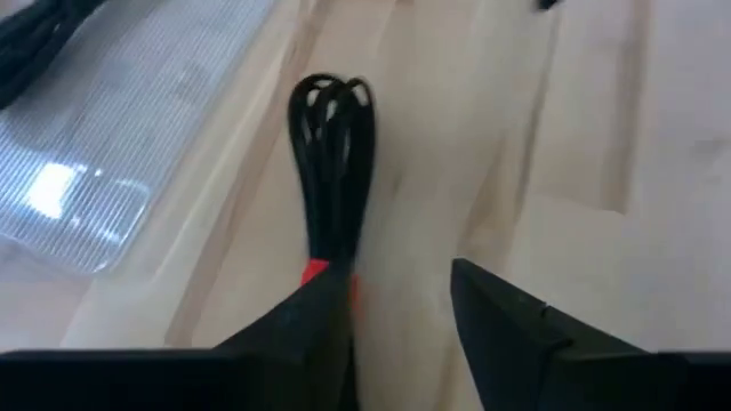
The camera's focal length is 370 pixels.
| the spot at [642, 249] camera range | 15.4cm |
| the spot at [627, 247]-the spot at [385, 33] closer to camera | The spot at [627, 247] |
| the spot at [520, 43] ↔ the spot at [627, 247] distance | 11.2cm |
